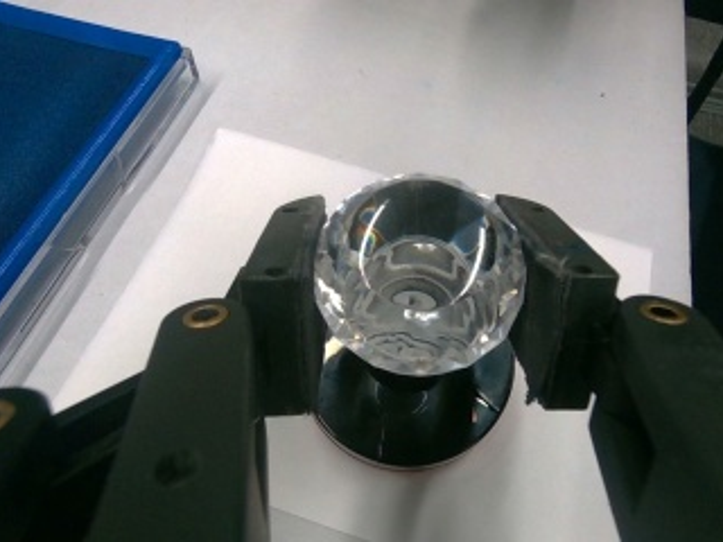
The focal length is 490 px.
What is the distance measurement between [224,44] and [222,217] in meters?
0.085

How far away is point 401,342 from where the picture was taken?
90 millimetres

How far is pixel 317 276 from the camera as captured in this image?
3.63 inches

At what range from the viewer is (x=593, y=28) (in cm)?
20.4

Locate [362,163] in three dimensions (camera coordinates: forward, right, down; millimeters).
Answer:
(169, 1, -37)

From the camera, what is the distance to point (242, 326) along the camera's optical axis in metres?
0.076

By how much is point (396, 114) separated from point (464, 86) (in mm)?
30

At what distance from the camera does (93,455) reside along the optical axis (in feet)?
0.225

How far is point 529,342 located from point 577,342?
0.011 metres

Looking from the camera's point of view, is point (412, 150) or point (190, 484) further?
point (412, 150)

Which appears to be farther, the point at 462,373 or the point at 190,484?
the point at 462,373

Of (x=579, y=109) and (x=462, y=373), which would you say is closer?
(x=462, y=373)

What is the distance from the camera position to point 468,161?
17.0cm

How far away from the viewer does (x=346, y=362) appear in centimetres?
11.6

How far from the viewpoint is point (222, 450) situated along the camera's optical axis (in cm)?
5.4

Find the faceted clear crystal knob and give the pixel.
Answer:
(419, 290)

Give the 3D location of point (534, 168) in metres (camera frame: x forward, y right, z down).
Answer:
(0.169, 0.061, -0.036)

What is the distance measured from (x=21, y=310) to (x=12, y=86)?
82 mm
